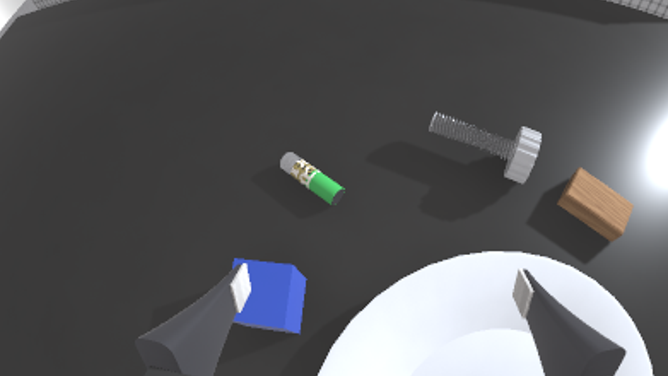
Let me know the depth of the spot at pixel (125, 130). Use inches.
13 in
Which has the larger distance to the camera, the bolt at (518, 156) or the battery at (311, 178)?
the battery
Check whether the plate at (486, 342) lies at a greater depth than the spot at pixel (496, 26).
no
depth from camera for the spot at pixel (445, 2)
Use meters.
0.35 m
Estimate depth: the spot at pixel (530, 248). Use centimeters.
22 cm
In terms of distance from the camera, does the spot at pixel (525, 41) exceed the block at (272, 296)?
yes
